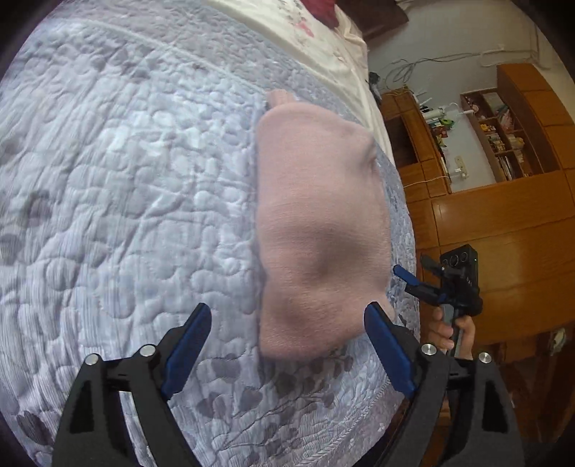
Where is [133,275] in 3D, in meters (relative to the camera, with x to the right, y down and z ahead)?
(-0.090, 0.018, 0.106)

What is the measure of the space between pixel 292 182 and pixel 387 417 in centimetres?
48.2

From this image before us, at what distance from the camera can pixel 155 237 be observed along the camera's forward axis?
120 millimetres

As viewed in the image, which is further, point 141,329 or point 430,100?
point 430,100

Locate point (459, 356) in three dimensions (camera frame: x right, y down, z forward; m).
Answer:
(0.302, 0.196, 0.259)

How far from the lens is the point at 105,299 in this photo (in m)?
0.089

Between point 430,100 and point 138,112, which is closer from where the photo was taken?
point 138,112

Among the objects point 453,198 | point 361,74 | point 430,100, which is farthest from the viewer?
point 430,100

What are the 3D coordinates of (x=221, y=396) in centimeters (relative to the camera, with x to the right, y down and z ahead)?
(-4.6, 10.5, 12.2)

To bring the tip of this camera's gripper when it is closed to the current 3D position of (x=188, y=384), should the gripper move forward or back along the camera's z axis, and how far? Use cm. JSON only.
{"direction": "back", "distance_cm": 2.0}

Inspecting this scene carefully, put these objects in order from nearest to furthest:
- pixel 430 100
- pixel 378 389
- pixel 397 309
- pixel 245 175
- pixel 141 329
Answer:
pixel 141 329 < pixel 245 175 < pixel 378 389 < pixel 397 309 < pixel 430 100

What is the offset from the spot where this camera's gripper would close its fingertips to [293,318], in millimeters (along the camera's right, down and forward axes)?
(4, 17, 19)

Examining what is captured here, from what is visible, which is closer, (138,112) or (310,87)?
(138,112)

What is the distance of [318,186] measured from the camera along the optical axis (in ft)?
0.542

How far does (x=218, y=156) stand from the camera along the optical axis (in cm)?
18.2

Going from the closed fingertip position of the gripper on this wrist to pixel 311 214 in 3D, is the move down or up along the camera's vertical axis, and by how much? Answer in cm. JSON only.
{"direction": "up", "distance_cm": 5.6}

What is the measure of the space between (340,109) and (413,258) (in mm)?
515

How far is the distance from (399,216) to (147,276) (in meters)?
0.600

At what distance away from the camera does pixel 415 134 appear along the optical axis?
4.933ft

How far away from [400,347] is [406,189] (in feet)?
5.874

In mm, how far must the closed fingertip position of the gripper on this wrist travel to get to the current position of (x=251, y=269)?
49

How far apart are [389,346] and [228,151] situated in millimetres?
200

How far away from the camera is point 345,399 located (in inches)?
9.23

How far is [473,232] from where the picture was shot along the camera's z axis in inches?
45.29

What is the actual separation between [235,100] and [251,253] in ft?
0.599

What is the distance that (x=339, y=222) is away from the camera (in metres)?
0.164

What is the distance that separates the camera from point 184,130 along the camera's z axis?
0.523 feet
